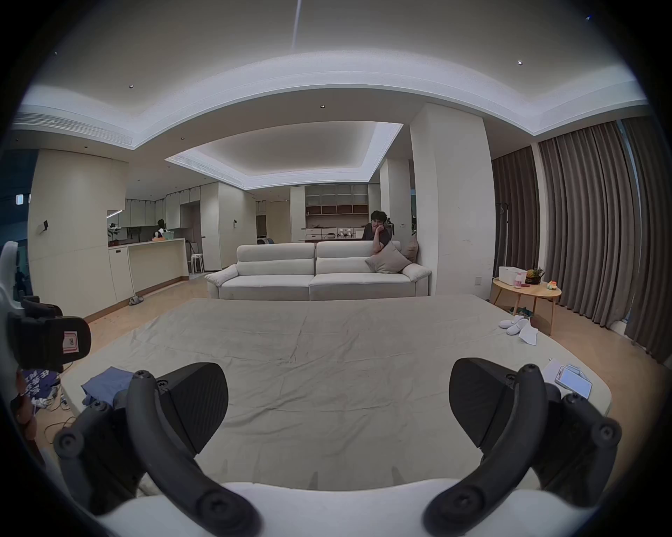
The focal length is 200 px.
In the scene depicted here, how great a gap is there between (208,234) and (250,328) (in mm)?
4876

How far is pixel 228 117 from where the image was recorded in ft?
5.48

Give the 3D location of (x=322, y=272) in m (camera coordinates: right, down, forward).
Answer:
(-0.173, 0.043, 2.575)

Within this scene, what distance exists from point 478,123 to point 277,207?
648.6 centimetres

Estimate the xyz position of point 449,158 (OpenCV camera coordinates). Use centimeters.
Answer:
(117.7, -114.7, 164.0)

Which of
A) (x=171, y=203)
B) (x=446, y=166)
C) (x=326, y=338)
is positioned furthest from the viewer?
(x=171, y=203)

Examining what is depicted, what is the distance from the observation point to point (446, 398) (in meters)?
0.39

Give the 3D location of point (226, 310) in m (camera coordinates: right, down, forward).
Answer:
(-0.621, 0.238, 1.012)

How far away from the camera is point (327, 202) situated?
19.353 feet

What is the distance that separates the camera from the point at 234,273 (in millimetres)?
2536

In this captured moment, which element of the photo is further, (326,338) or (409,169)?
(409,169)

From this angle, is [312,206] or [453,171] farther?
[312,206]

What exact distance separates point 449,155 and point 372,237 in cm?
154.6

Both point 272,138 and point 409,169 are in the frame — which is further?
point 409,169

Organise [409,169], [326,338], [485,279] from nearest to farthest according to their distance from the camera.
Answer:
[326,338] → [485,279] → [409,169]

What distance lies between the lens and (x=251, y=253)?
266.6cm

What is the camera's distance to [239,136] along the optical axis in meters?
2.61

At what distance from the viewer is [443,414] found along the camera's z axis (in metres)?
0.34

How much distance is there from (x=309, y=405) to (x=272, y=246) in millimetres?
2515

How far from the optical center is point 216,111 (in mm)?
1475

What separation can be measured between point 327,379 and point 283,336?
1.006 feet

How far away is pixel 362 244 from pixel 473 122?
84.82 inches

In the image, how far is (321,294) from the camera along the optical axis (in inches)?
82.88
